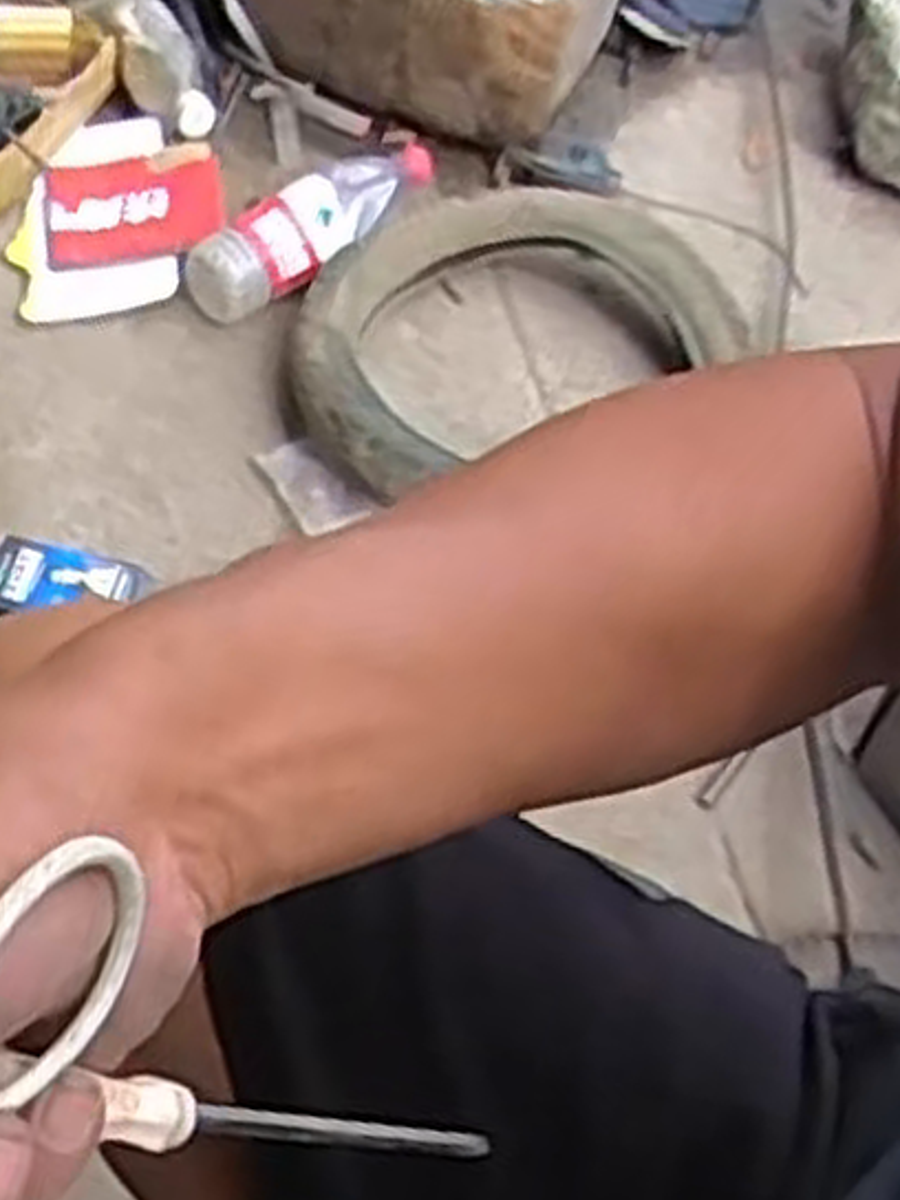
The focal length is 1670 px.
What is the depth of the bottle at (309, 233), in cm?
138.1
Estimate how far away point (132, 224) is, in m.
1.398
